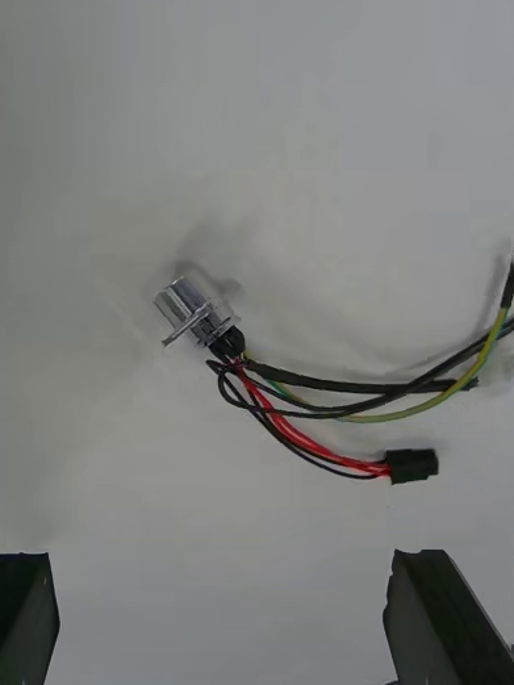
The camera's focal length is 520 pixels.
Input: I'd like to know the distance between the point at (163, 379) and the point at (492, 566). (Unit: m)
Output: 0.211m
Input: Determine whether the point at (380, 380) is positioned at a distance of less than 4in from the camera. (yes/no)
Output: no
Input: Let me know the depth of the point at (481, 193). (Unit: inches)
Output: 7.7in
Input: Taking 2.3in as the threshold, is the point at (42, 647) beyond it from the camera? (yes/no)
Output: yes
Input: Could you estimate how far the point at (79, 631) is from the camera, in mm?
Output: 351mm
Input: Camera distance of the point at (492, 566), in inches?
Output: 11.5in
